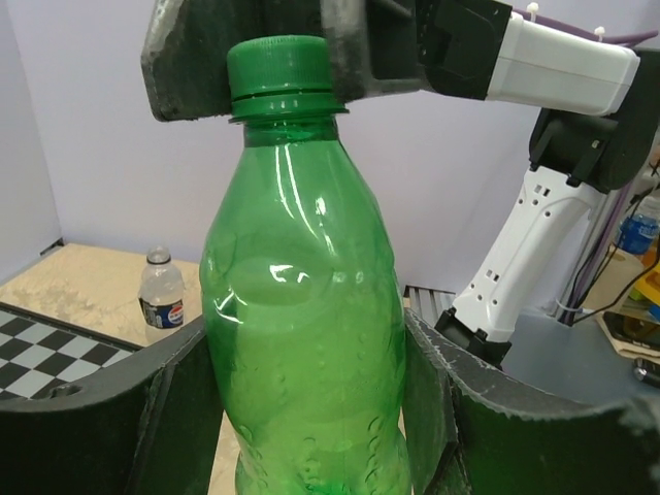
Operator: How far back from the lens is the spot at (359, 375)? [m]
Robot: 0.102 meters
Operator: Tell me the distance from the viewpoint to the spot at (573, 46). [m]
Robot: 0.305 meters
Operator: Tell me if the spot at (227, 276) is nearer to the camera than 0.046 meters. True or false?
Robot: false
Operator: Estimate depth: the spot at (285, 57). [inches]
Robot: 3.6 inches
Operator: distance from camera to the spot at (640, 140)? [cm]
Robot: 37.4 centimeters
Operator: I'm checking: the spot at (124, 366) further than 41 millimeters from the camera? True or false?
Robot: true
